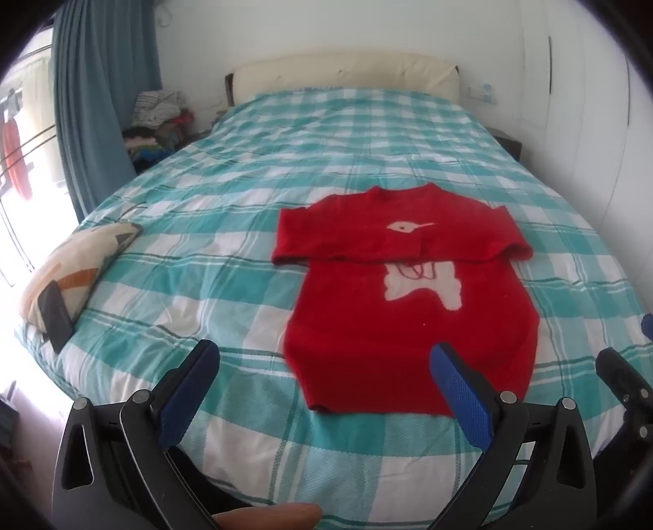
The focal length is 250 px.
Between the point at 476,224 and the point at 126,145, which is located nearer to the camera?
the point at 476,224

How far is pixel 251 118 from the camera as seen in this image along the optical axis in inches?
52.14

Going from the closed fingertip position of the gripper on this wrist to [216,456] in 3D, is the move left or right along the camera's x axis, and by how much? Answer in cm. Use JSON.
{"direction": "left", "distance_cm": 10.4}

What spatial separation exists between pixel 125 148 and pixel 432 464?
220.1 cm

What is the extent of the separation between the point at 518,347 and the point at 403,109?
4.677 ft

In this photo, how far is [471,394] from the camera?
0.226ft

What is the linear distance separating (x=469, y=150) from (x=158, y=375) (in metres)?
1.148

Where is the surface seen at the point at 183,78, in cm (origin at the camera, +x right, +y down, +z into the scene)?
(-124.0, -171.4, 148.2)

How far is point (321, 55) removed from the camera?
4.089 ft

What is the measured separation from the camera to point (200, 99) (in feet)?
5.348

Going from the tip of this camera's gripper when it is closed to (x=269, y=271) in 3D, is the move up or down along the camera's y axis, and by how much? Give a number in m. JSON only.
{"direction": "up", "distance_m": 0.034}

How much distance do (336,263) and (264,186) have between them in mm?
347

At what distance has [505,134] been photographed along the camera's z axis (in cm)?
131.5

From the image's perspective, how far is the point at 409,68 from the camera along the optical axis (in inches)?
46.69

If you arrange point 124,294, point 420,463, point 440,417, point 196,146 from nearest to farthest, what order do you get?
1. point 420,463
2. point 440,417
3. point 124,294
4. point 196,146

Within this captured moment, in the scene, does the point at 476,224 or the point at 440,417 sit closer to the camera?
the point at 440,417

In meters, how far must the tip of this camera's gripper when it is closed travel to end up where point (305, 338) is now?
0.163

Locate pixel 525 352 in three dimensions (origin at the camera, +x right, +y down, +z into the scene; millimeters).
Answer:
(246, 98, 221)

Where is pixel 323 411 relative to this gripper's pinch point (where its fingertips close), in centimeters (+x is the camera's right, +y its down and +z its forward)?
(0.1, 10.1, 8.6)

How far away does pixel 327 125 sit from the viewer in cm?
114.1

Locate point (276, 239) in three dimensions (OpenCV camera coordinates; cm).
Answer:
(-8.5, -5.8, 45.3)

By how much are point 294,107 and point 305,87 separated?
0.703 ft

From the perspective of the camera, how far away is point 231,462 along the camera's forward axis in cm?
17.9

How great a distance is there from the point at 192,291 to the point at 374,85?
5.334 feet

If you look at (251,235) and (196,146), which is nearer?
(251,235)

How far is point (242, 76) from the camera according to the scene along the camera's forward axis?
4.573 feet

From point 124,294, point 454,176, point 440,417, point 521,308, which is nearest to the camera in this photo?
point 440,417
